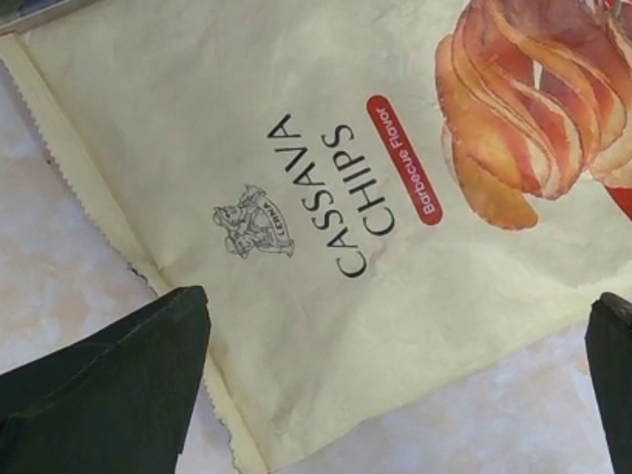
Prompt: Find the distance between the spot at pixel [357, 442] and the camera. (in centimeters)
Response: 30.8 cm

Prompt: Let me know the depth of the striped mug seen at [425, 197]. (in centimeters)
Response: I don't see a striped mug.

Prompt: Point to the cassava chips bag, then give the depth in centimeters.
Response: [374, 147], 23.9 cm

